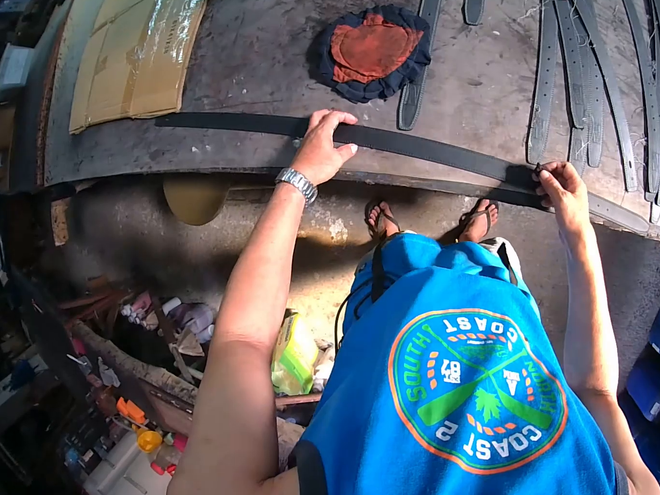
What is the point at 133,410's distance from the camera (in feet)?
3.585

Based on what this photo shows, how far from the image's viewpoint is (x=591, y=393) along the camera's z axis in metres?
0.234

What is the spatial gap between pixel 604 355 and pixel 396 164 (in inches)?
16.81

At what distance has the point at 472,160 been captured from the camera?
41.5cm

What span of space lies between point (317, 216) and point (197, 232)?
0.752 metres

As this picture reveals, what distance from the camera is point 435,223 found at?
1.211 meters

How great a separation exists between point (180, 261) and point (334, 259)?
3.468ft

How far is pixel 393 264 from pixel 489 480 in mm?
399

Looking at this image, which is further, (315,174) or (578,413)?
(315,174)

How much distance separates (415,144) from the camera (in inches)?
17.34

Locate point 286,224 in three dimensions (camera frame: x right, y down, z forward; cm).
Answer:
(-5.6, -3.0, 37.9)

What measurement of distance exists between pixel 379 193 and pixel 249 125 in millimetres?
806

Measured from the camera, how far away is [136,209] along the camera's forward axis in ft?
5.808

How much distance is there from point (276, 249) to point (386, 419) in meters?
0.241

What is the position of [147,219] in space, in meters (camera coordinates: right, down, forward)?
(-1.272, -0.202, 1.762)

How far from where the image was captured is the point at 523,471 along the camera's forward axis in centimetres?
13.1

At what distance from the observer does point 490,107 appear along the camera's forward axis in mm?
383

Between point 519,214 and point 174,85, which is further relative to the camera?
point 519,214

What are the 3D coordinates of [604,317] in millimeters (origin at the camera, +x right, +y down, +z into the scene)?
(354, 90, 255)

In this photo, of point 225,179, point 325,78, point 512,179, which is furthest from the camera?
point 225,179

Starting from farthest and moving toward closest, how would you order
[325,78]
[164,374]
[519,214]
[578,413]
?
[519,214] > [164,374] > [325,78] > [578,413]

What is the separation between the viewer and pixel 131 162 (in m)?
0.682

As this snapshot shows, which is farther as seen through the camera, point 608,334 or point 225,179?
point 225,179
